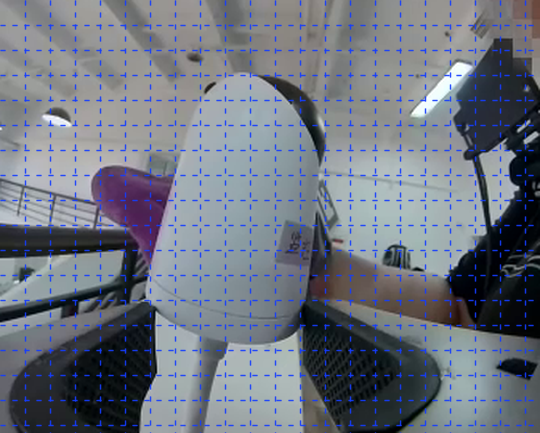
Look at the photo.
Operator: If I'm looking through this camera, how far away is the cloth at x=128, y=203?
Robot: 0.15 m
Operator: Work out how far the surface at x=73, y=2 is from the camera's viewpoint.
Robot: 2.04 m
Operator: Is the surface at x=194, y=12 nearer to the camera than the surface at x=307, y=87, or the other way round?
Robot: the surface at x=194, y=12
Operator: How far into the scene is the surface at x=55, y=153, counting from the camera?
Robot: 4.64 m
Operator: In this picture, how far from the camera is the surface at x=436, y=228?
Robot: 3.90 m
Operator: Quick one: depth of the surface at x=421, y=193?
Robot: 3.99 m
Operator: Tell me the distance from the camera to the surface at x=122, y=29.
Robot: 2.73 m
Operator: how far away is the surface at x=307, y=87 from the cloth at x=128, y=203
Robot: 4.31 m
